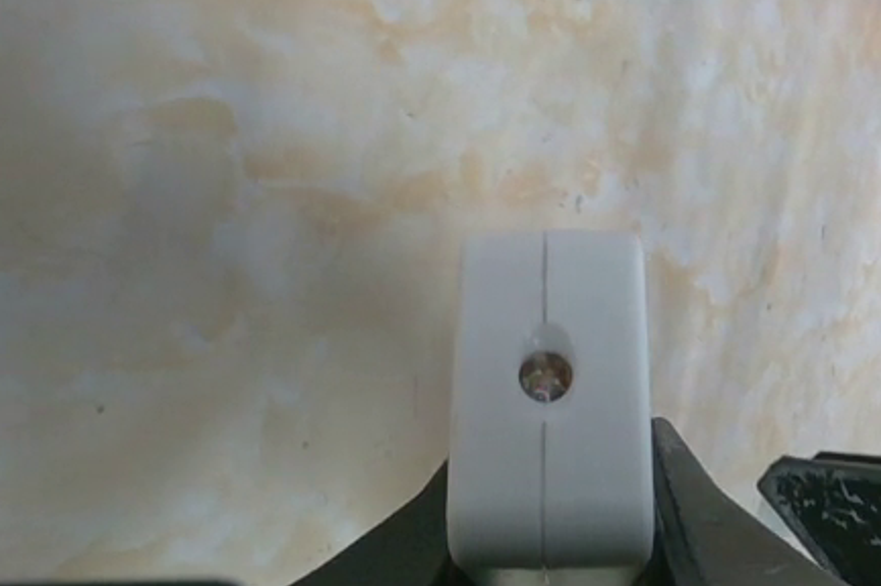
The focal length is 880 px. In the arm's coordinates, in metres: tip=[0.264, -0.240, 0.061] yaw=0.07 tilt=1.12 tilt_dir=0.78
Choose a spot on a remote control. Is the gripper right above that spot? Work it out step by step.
Remote control: pixel (548, 326)
Going straight down, the gripper lands at: (373, 392)
Gap right in the image ~ -0.040 m (as if seen from straight overhead; perspective puts the point's pixel right of the landing spot)
Gap up in the image ~ 0.031 m
Image right, in the arm's axes = (cos(yaw), sin(yaw)) = (cos(0.07), sin(0.07)) = (0.998, 0.070)
Image up, in the arm's axes = (-sin(yaw), cos(yaw)) = (-0.070, 0.998)
Move = gap right * image right + gap up * image up = -0.040 * (0.998, 0.070) + 0.031 * (-0.070, 0.998) = (-0.042, 0.028) m
Goal = tip + move = (0.264, -0.240) + (-0.042, 0.028) = (0.222, -0.212) m
Length of the move = sqrt((-0.042)**2 + 0.028**2) = 0.050 m
Lined up (within 0.02 m)? 0.050 >= 0.02, so no
